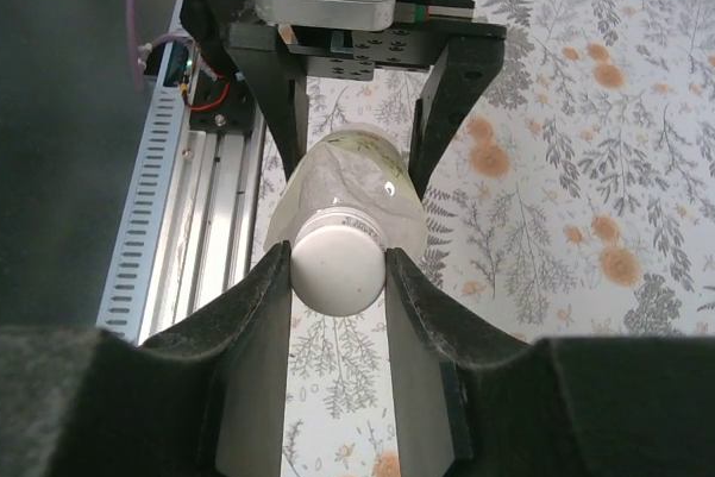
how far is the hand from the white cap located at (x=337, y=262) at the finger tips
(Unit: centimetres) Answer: Close to 1.2 cm.
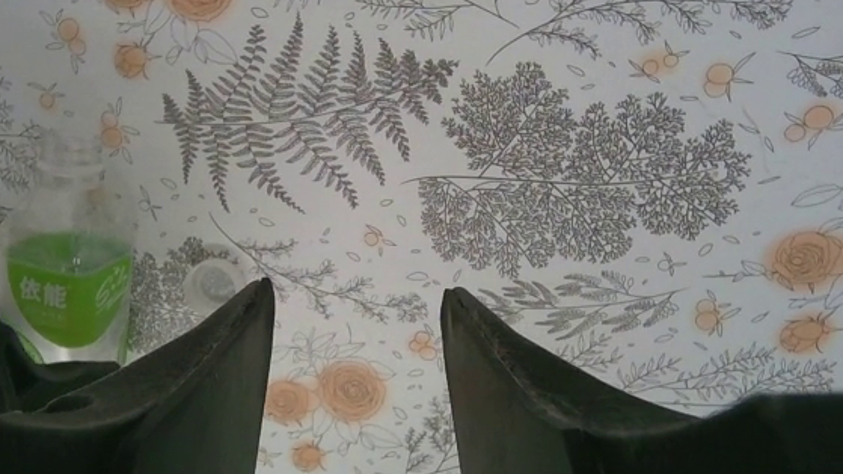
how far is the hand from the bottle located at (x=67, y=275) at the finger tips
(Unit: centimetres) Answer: Close to 20.6 cm.
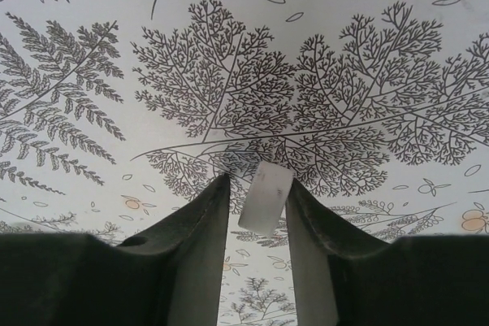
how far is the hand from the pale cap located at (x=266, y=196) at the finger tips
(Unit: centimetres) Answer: Close to 1.8 cm.
